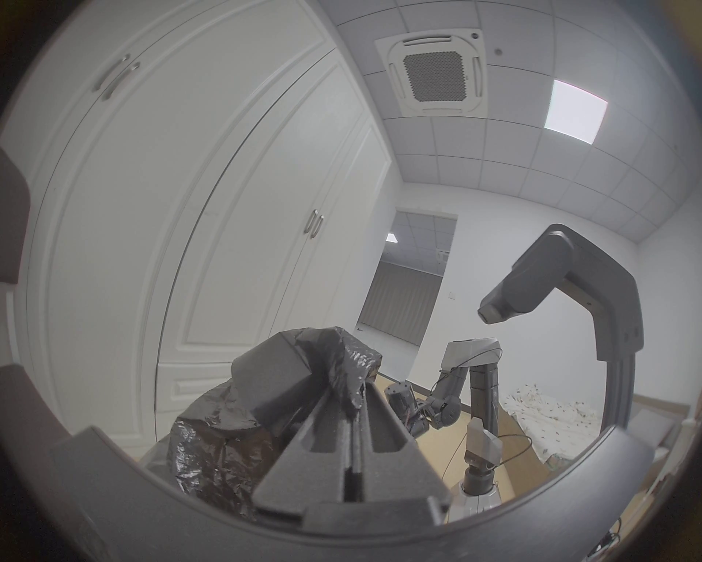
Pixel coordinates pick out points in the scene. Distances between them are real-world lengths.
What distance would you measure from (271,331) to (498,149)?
9.145 ft

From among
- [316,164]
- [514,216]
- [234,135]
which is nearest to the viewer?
[234,135]

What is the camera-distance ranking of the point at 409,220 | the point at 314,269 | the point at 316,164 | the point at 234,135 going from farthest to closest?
the point at 409,220 > the point at 314,269 > the point at 316,164 > the point at 234,135

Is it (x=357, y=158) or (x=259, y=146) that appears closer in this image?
(x=259, y=146)

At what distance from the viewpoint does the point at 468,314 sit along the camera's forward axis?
206.7cm

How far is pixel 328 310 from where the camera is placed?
1.031m

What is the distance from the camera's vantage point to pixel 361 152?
87.1 cm

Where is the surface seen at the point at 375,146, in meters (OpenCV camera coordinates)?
(0.145, -0.786, 0.963)

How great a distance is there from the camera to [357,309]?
2688 mm

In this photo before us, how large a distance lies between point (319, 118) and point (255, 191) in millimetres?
408

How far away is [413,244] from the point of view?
497.2 cm

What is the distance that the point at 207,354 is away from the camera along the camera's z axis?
49.5cm

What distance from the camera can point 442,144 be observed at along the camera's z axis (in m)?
1.879

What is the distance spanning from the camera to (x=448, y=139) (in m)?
1.767

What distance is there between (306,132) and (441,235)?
4106 millimetres

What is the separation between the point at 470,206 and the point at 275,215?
275.2cm

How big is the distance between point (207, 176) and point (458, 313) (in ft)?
8.315

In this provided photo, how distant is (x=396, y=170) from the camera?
8.491ft

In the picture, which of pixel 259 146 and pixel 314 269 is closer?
pixel 259 146

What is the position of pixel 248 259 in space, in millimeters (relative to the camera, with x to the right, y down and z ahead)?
(-325, -70, 554)

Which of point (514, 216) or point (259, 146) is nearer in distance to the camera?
point (259, 146)

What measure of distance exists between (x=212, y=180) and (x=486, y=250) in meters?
2.739

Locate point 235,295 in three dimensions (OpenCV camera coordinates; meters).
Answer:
(-0.366, 0.044, 0.547)
